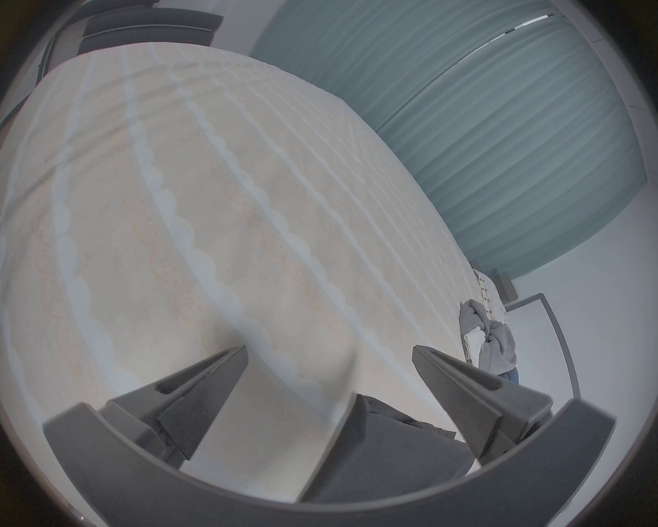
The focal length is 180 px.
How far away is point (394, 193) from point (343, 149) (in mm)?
184

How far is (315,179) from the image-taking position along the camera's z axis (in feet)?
0.727

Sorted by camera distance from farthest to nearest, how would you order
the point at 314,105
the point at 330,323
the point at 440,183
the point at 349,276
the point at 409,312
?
the point at 440,183 → the point at 314,105 → the point at 409,312 → the point at 349,276 → the point at 330,323

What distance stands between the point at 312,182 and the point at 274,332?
0.603 ft

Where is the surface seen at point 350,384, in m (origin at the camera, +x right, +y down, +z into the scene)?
(0.018, 0.097, 0.127)

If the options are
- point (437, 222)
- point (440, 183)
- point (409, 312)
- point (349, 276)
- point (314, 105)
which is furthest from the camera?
point (440, 183)

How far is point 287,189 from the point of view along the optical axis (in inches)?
7.05

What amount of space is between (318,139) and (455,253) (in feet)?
2.591

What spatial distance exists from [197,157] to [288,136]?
0.157 metres

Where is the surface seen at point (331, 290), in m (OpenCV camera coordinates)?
(0.003, 0.024, 0.158)

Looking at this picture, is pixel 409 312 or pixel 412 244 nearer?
pixel 409 312

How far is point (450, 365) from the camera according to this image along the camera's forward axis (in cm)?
6.0

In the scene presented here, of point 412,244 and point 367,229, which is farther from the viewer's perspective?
point 412,244

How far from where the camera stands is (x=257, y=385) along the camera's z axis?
0.090 metres

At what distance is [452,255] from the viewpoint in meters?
0.646

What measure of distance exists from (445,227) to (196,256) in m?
1.095

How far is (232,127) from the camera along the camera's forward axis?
0.166m

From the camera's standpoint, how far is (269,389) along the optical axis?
0.092 meters

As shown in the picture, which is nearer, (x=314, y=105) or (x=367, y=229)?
(x=367, y=229)

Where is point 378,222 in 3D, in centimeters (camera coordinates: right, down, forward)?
(8.3, -6.8, 28.3)

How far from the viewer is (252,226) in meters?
0.134

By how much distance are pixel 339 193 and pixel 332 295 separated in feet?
0.511

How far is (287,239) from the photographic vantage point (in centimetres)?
15.2
